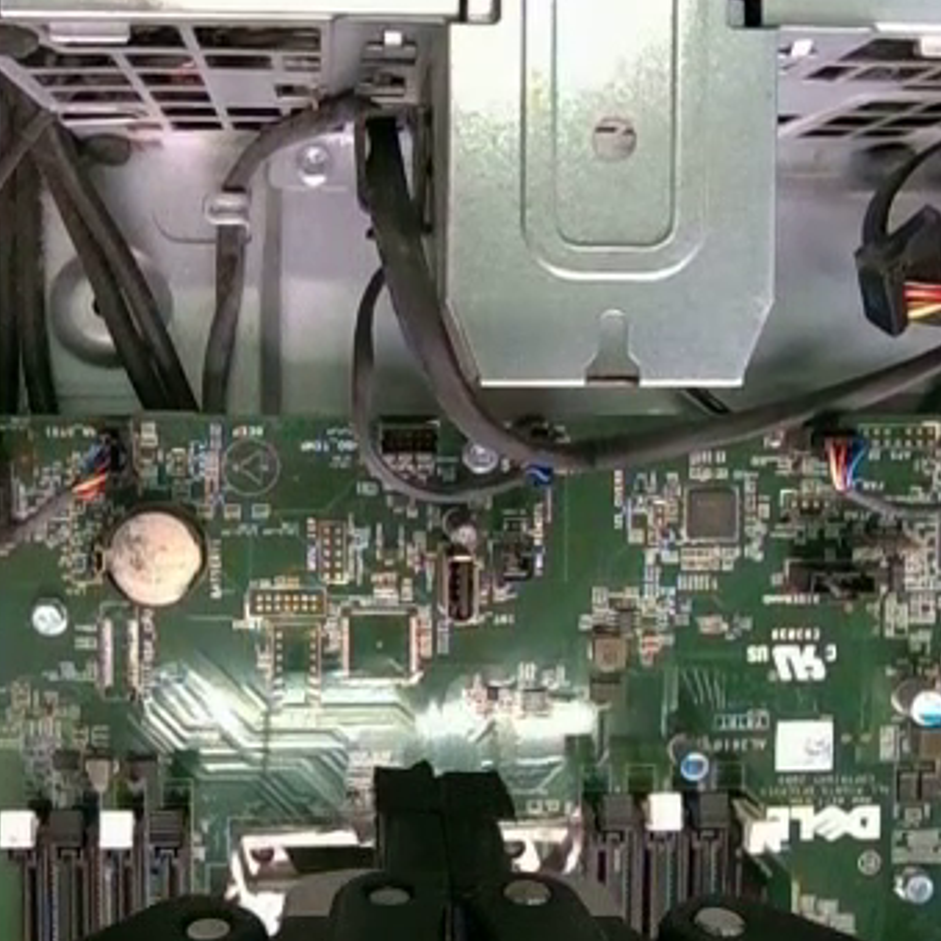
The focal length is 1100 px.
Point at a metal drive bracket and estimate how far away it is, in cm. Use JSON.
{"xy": [607, 98], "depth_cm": 15.8}
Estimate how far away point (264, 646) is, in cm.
24.2
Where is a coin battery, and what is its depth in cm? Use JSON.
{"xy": [153, 554], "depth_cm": 23.4}
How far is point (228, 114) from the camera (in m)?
0.227
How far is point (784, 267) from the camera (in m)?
0.257
